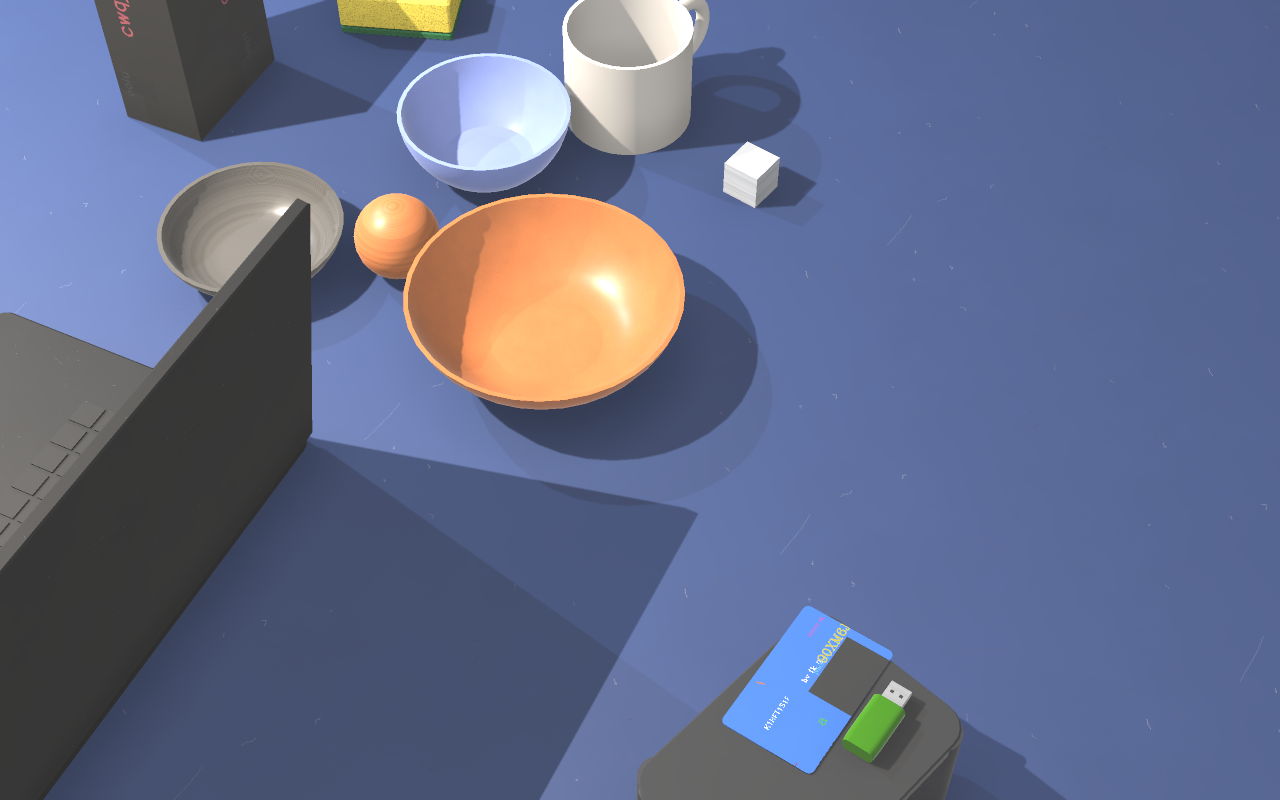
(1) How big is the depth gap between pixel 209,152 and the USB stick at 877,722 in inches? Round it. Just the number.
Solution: 15
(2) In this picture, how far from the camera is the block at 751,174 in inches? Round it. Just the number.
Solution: 48
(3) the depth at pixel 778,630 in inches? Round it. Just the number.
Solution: 41
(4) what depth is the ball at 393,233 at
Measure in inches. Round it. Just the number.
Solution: 46
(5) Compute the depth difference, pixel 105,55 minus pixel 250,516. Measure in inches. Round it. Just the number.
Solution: 11
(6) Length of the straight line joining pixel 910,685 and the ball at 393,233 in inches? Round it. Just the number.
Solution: 18
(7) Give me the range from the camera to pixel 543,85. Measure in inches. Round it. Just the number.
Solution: 50
